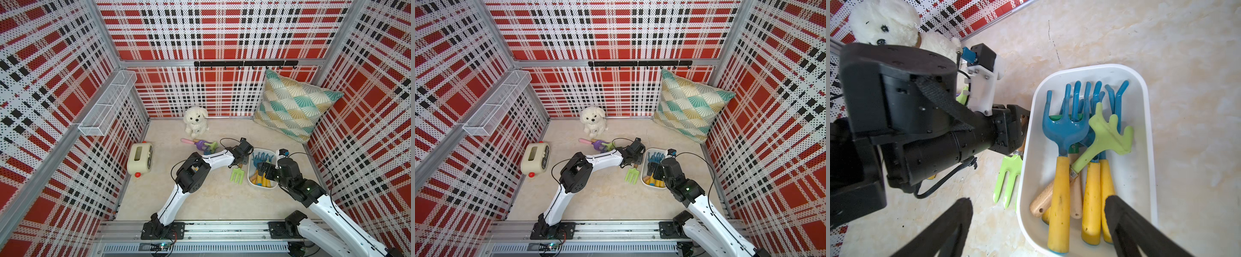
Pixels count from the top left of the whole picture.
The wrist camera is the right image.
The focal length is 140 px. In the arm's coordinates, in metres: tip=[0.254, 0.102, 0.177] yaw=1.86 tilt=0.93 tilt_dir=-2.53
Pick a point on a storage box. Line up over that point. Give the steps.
Storage box: at (1149, 132)
Spot straight below the gripper: (1068, 201)
Error right in the image ≈ 0.100 m
Error up in the image ≈ 0.069 m
Image right, in the arm's axes = (cos(yaw), sin(yaw)) = (cos(1.86), sin(1.86)) = (-0.285, 0.958)
Image up, in the arm's axes = (-sin(yaw), cos(yaw)) = (-0.958, -0.285)
Move = error right × image right + error up × image up = 0.100 × (-0.285, 0.958) + 0.069 × (-0.958, -0.285) = (-0.095, 0.076) m
Target = tip + move = (0.254, 0.102) + (-0.095, 0.076) = (0.159, 0.178) m
Length of the move = √((-0.095)² + 0.076²) = 0.122 m
Lined up before moving (within 0.02 m)? 0.122 ≥ 0.02, so no
